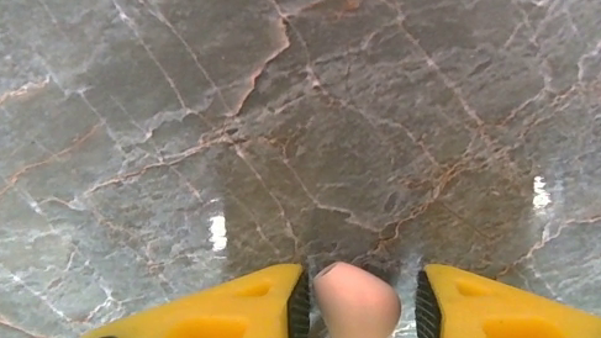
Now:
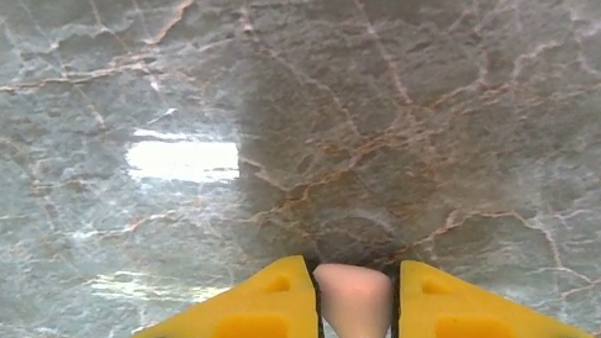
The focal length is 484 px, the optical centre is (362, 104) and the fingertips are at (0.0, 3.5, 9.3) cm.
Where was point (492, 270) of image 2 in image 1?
out of view
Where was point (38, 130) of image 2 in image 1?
[145, 213]
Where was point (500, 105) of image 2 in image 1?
[572, 108]
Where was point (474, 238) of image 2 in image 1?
[575, 248]
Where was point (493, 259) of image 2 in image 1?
[599, 266]
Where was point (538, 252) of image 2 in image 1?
out of view
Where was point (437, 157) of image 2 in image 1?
[519, 171]
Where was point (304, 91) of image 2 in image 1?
[378, 133]
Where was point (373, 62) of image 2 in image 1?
[438, 92]
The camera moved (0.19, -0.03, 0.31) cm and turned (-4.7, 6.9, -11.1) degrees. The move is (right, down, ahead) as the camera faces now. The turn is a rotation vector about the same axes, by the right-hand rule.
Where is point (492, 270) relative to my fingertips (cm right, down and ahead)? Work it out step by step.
Same point in image 1: out of view, so can't triangulate
Depth: about 9.3 cm
Right of the camera = (x - centre x) * depth / focal length = (492 - 362) * 9.3 / 484 = 2.5 cm
Down from the camera = (y - centre y) * depth / focal length = (270 - 104) * 9.3 / 484 = 3.2 cm
Offset = (right, down, depth) - fingertips = (2.5, 3.2, 9.3) - (0.0, 3.5, 9.3) = (2.5, -0.3, 0.0) cm
Would the fingertips close on that exact spot? maybe
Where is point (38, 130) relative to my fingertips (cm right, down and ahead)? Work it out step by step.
Same point in image 1: (145, 213)
Lens distortion: small
With the camera's turn undone = (145, 213) rotated by (4.7, -6.9, 11.1) degrees = (60, 126)
Disparity in x = 60 - 38 = 22 px
Pixels from centre = 60 - 362 = -302 px
Depth = (focal length * move right - pixels from centre * move ahead) / disparity = (484 * 0.19 - (-302) * 0.31) / 22 = (91.96 - (-93.62)) / 22 = 185.58 / 22 = 8.4 cm
Right of the camera = (x - centre x) * depth / focal length = (38 - 362) * 8.4 / 484 = -5.6 cm
Down from the camera = (y - centre y) * depth / focal length = (130 - 104) * 8.4 / 484 = 0.5 cm
Offset = (right, down, depth) - fingertips = (-5.6, 0.5, 8.4) - (0.0, 3.5, 9.3) = (-5.6, -3.0, -0.9) cm
Would the fingertips close on that exact spot? no
